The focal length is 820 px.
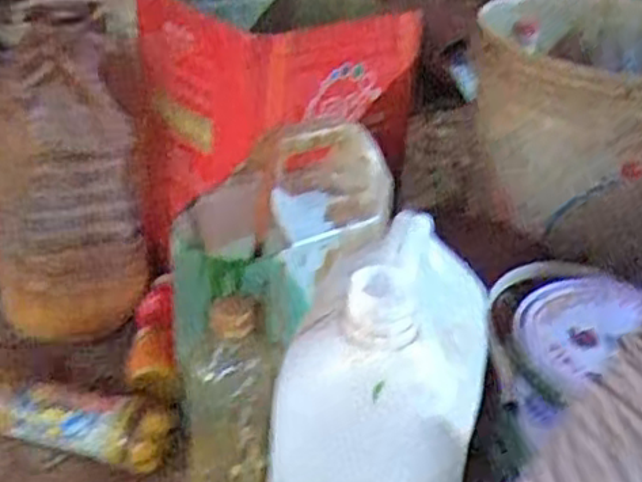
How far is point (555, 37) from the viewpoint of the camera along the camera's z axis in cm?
90.7

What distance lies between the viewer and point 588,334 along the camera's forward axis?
625mm

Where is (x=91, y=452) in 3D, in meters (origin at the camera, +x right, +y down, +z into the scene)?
(-0.196, 0.181, 0.727)

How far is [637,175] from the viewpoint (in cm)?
78.5

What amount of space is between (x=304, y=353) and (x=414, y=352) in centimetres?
6.6

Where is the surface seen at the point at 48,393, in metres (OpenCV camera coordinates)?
(-0.236, 0.132, 0.736)

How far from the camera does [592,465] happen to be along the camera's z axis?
33.9 centimetres

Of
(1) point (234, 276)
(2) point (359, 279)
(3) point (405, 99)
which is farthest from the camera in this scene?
(3) point (405, 99)

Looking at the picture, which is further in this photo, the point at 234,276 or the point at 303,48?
the point at 303,48

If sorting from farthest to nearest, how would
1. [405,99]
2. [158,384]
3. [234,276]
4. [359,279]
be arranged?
[405,99], [158,384], [234,276], [359,279]

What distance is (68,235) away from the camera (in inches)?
32.35

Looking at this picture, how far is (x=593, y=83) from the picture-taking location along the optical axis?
2.555ft

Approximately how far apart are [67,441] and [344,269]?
31.6cm

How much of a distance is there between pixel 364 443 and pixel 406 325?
76 millimetres

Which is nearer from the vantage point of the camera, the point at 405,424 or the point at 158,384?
the point at 405,424

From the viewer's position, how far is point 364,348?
0.460 meters

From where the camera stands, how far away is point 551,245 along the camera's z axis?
32.63 inches

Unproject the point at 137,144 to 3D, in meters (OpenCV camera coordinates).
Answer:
(-0.183, -0.097, 0.831)

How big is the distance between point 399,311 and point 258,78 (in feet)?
1.298

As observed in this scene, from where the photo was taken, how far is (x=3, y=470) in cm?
73.8

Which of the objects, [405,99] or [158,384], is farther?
[405,99]

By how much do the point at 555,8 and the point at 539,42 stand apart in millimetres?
90

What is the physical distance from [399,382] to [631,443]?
14.9cm
